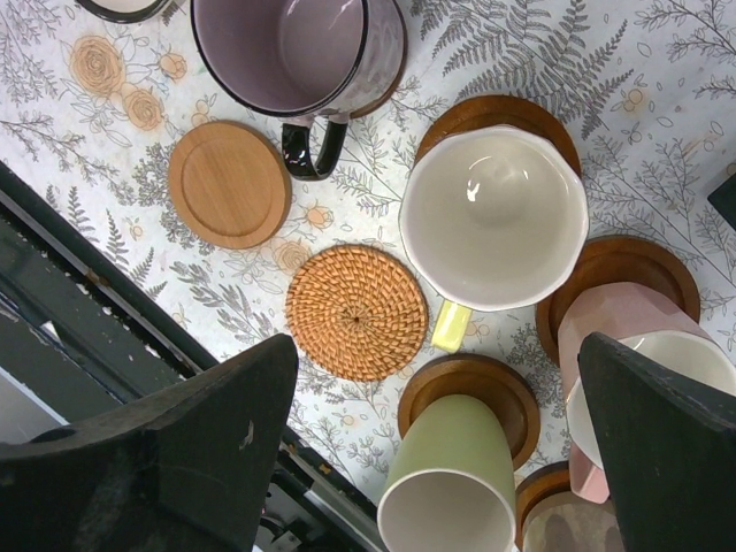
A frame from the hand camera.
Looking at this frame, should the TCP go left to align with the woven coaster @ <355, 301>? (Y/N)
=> Y
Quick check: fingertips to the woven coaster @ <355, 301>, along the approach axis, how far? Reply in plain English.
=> For the fingertips to be even with the woven coaster @ <355, 301>, the arm must advance 0.142 m.
